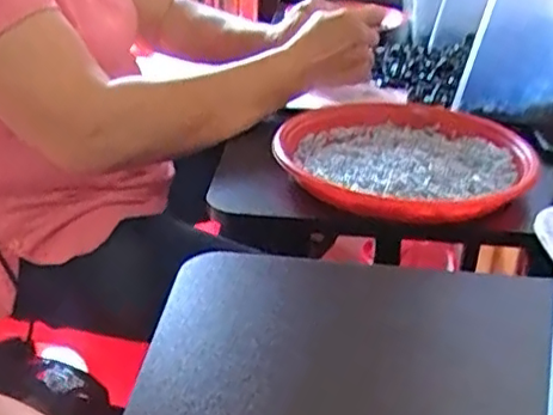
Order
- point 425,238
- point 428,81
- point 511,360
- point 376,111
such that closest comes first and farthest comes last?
point 511,360, point 425,238, point 376,111, point 428,81

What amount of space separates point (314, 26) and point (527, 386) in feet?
1.612

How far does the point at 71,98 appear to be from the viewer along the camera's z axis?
0.672 metres

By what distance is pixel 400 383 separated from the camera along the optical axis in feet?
1.637

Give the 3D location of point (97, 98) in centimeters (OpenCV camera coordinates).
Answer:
(-17.1, -10.4, 67.2)

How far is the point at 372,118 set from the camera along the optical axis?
30.40 inches

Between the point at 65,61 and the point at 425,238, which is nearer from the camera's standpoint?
the point at 425,238

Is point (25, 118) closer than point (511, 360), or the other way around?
point (511, 360)

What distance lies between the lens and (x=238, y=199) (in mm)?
624

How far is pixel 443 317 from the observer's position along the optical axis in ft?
1.622

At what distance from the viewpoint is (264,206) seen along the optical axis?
0.616 metres

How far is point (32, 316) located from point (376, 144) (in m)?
0.485

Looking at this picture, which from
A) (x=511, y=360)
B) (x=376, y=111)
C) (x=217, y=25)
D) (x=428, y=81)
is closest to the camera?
(x=511, y=360)

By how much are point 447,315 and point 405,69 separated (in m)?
0.520

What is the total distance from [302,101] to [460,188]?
0.257 metres

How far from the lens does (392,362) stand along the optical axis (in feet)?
1.648

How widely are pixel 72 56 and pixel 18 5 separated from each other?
0.080 m

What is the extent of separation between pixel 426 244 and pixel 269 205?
0.139 metres

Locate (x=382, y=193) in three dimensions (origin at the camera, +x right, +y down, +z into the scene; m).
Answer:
(0.091, -0.012, 0.602)

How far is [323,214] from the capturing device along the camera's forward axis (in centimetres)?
62.7

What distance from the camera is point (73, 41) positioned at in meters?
0.698

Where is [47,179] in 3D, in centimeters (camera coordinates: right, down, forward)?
(-27.8, -3.3, 85.3)

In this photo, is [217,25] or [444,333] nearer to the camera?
[444,333]
